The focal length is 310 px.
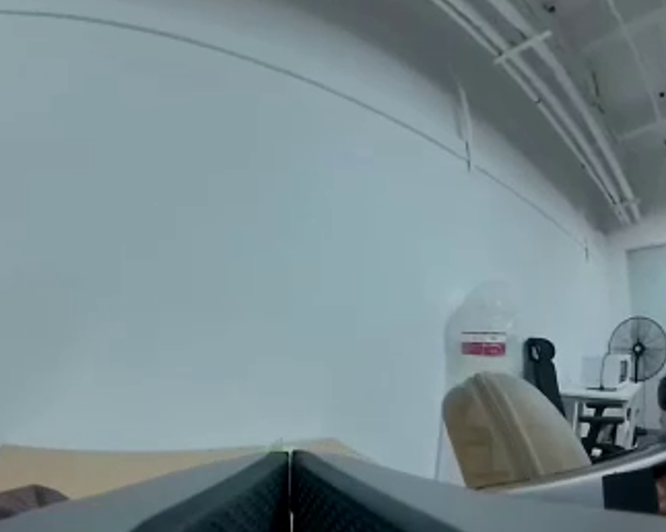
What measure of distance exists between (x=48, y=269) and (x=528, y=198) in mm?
2993

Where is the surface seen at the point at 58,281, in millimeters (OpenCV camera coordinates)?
(-786, 27, 701)

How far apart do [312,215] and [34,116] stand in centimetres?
106.8

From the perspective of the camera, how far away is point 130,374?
0.759 m

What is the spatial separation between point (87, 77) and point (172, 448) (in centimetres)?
131.5

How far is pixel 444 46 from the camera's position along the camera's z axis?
86.39 inches

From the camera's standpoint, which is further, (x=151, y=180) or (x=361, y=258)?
(x=361, y=258)

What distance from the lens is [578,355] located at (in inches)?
102.77

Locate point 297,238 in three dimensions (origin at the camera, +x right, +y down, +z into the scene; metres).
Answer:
(-0.129, -0.105, 1.161)

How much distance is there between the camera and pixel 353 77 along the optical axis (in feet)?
5.049

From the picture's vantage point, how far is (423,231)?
1558 mm

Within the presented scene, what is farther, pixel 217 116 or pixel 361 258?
pixel 361 258

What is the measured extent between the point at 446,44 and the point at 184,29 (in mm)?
2045

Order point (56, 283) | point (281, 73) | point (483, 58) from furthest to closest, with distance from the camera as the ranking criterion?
point (483, 58)
point (281, 73)
point (56, 283)

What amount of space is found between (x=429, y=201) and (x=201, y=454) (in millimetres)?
1533

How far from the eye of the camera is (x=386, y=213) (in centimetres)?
144.0

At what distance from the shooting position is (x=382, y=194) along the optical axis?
57.07 inches

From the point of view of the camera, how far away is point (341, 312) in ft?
3.937

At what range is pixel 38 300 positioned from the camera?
0.658 metres

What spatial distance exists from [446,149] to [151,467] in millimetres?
2069

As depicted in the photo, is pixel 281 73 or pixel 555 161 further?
pixel 555 161

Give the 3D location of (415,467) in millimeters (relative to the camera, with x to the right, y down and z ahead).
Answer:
(410, 928, 1281)

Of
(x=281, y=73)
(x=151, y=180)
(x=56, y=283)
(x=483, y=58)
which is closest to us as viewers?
(x=56, y=283)
